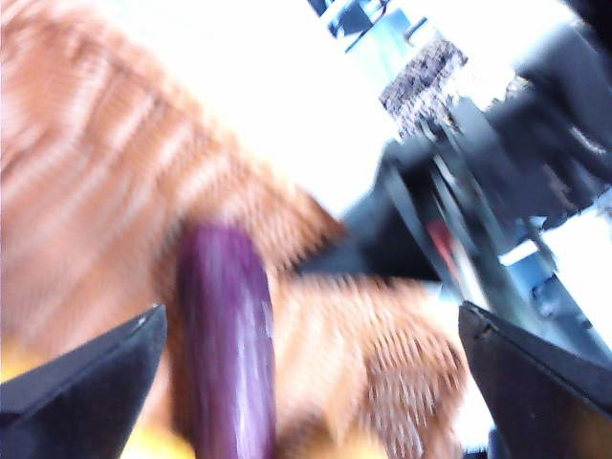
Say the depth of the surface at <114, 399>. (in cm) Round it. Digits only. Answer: 9
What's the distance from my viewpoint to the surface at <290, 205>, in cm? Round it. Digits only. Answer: 24
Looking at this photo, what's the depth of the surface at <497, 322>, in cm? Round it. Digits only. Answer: 10
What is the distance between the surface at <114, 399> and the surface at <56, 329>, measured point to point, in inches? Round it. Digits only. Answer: 4
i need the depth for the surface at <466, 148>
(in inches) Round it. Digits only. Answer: 8
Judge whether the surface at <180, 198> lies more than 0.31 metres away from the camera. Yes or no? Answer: no
